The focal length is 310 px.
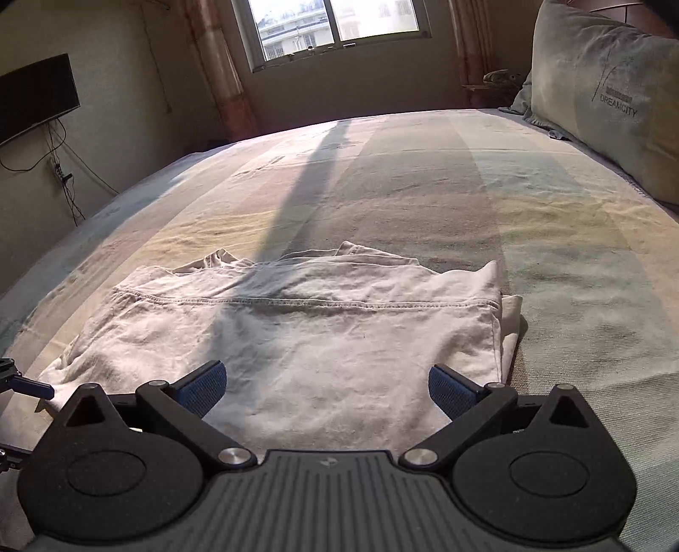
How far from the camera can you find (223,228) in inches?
18.63

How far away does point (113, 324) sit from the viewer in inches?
12.66

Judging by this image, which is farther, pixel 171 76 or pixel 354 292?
pixel 171 76

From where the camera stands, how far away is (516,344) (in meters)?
0.191

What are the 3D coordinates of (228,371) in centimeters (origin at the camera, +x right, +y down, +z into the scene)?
(-7.5, 5.9, 22.6)

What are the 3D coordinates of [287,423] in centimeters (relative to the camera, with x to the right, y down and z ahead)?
(-2.4, 7.8, 17.8)

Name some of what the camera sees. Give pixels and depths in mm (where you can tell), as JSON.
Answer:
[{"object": "wide bed", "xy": [424, 178], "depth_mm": 449}, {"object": "dark screen", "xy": [35, 96]}, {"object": "window", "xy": [335, 26]}, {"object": "pillow", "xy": [606, 92]}]

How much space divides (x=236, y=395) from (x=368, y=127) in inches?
38.35

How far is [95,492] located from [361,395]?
0.160 meters

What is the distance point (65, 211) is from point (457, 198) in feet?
6.562

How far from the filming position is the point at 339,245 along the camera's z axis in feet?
1.127

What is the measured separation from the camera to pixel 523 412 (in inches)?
2.91

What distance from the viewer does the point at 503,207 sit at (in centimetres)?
33.6

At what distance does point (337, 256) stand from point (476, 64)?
206.0cm

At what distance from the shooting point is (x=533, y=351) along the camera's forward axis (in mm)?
182

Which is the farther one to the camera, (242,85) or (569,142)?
(242,85)

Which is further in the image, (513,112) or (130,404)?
(513,112)

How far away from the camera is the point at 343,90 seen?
6.359ft
